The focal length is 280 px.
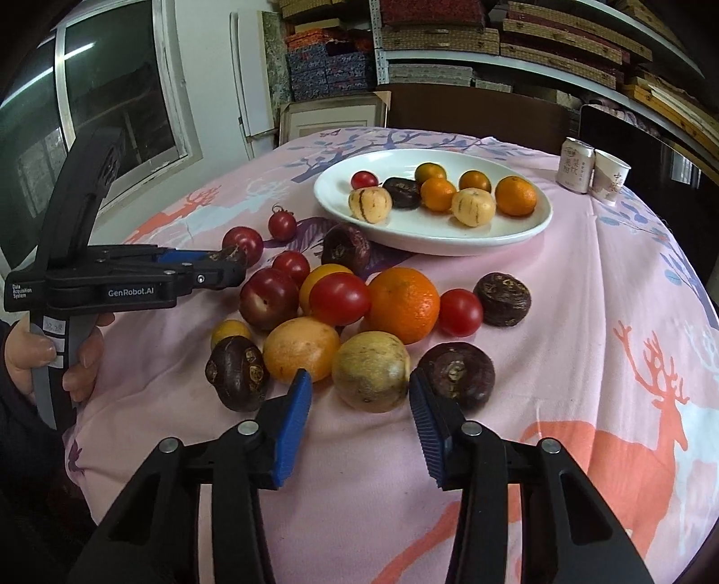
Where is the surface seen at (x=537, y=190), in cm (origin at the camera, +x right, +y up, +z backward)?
(20.2, 13.3, -25.0)

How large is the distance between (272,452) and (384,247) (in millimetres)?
201

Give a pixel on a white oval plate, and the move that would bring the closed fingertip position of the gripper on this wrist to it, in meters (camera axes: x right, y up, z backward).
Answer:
(450, 238), offset (0.060, 0.083, -0.051)

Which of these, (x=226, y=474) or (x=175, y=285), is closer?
(x=226, y=474)

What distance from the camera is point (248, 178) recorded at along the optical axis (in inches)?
16.45

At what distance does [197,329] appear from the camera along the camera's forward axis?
18.9 cm

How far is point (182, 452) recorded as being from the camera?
0.204 ft

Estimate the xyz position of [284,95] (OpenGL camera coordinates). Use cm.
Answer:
(-46.6, 126.9, -126.8)

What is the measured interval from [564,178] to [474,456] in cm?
49.7

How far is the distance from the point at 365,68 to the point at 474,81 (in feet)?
1.838

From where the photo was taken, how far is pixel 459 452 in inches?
2.78

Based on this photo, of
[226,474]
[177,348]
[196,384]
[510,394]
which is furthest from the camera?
[177,348]

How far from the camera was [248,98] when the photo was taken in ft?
3.613

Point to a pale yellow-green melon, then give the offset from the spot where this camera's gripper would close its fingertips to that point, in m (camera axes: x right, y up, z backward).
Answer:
(371, 375), offset (0.003, 0.007, 0.014)

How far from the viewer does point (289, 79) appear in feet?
4.006

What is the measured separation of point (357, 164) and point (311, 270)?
0.640ft

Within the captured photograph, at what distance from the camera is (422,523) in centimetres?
8.9

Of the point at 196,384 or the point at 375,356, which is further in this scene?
the point at 196,384

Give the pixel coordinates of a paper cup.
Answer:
(611, 176)

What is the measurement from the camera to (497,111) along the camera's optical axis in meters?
0.850

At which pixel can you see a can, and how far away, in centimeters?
(576, 165), 30.8 centimeters
